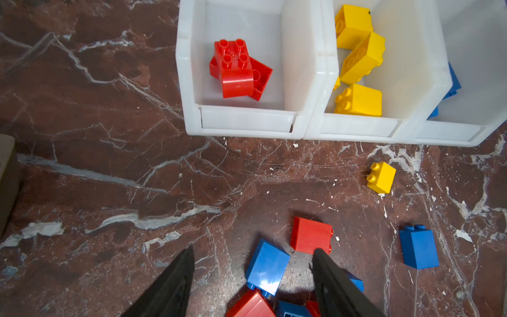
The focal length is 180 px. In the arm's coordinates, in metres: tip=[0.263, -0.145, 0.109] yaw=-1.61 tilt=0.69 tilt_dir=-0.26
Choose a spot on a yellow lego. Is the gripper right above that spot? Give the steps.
Yellow lego: at (360, 100)
Spot straight below the gripper: (234, 228)
Error right in the image ≈ 0.139 m
Error up in the image ≈ 0.133 m
Image right, in the arm's axes = (cos(yaw), sin(yaw)) = (cos(-1.61), sin(-1.61)) = (-0.039, -0.999)
Image up, in the arm's axes = (-sin(yaw), cos(yaw)) = (0.999, -0.039)
Move = error right × image right + error up × image up = 0.139 × (-0.039, -0.999) + 0.133 × (0.999, -0.039) = (0.127, -0.144) m
Goal = tip + move = (0.263, -0.145) + (0.127, -0.144) = (0.390, -0.289) m
Distance to move = √(0.127² + (-0.144)²) = 0.192 m
Lined up (within 0.02 m)? 0.192 ≥ 0.02, so no
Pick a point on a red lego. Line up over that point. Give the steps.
Red lego: at (312, 233)
Spot straight below the gripper: (234, 228)
Error right in the image ≈ 0.082 m
Error up in the image ≈ -0.006 m
Image right, in the arm's axes = (cos(yaw), sin(yaw)) = (cos(-1.61), sin(-1.61)) = (-0.039, -0.999)
Image up, in the arm's axes = (-sin(yaw), cos(yaw)) = (0.999, -0.039)
Move = error right × image right + error up × image up = 0.082 × (-0.039, -0.999) + (-0.006) × (0.999, -0.039) = (-0.009, -0.082) m
Goal = tip + move = (0.263, -0.145) + (-0.009, -0.082) = (0.254, -0.227) m
Distance to move = √((-0.009)² + (-0.082)²) = 0.082 m
Lined up already (within 0.02 m)? 0.082 ≥ 0.02, so no
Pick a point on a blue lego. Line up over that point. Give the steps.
Blue lego: at (418, 239)
Spot straight below the gripper: (234, 228)
Error right in the image ≈ 0.217 m
Error up in the image ≈ -0.016 m
Image right, in the arm's axes = (cos(yaw), sin(yaw)) = (cos(-1.61), sin(-1.61)) = (-0.039, -0.999)
Image up, in the arm's axes = (-sin(yaw), cos(yaw)) = (0.999, -0.039)
Move = error right × image right + error up × image up = 0.217 × (-0.039, -0.999) + (-0.016) × (0.999, -0.039) = (-0.024, -0.216) m
Goal = tip + move = (0.263, -0.145) + (-0.024, -0.216) = (0.239, -0.361) m
Distance to move = √((-0.024)² + (-0.216)²) = 0.217 m
Lined up already (within 0.02 m)? 0.217 ≥ 0.02, so no
